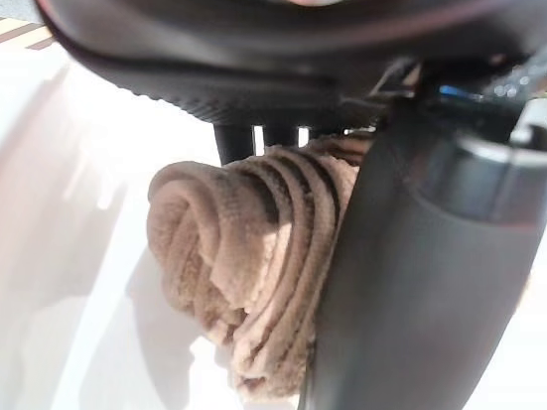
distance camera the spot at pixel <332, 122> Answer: That's 78 mm.
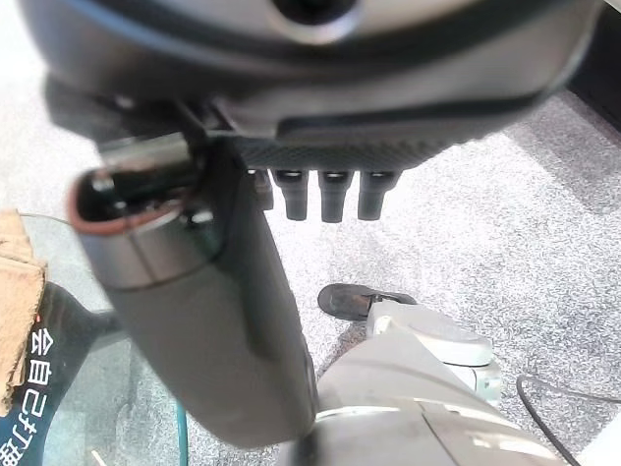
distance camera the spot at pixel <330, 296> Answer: That's 564 mm.
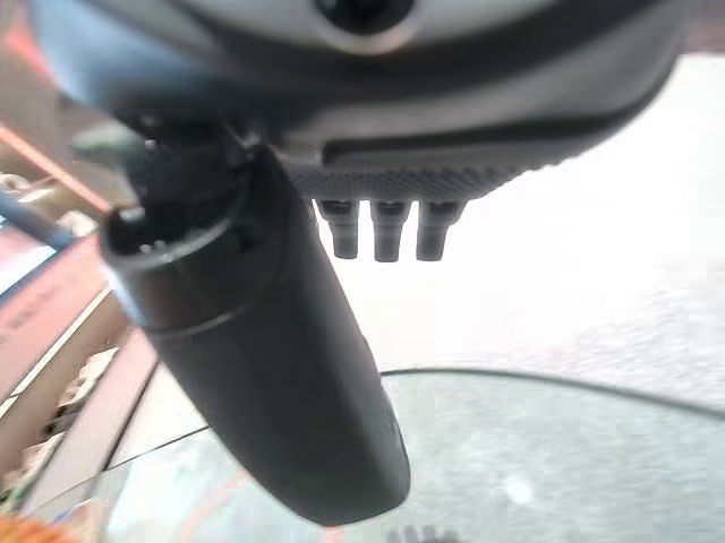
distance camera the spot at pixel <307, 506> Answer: That's 87 mm.
